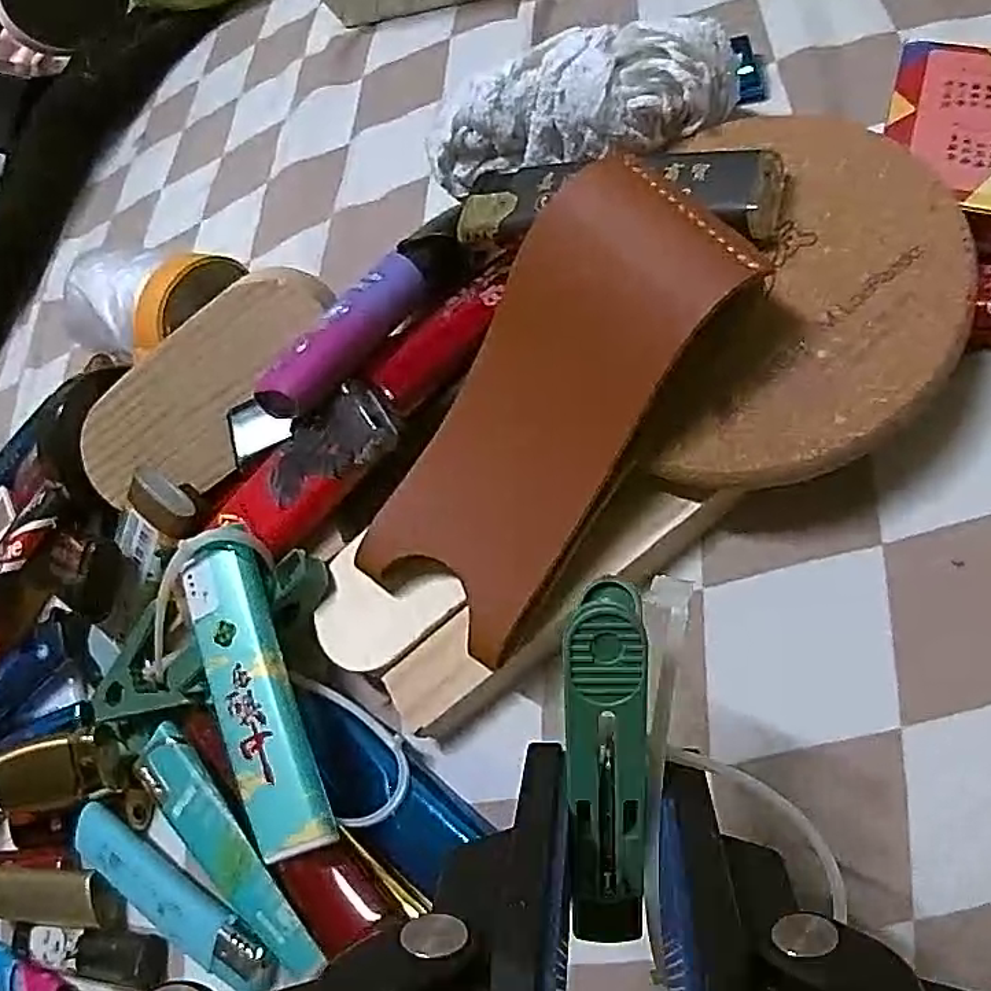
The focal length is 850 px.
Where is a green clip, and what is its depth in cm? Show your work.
Pixel: (607, 671)
Opposite edges: (603, 582), (620, 942)
Size in pixels = √((620 - 603)² + (942 - 582)²) = 360 px
Physical size ≈ 5.1 cm
Distance from the camera = focal length · physical size / size in pixels = 850 · 5.1 / 360 = 12.0 cm
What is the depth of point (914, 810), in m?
0.151
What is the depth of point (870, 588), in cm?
16.7
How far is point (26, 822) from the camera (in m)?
0.236
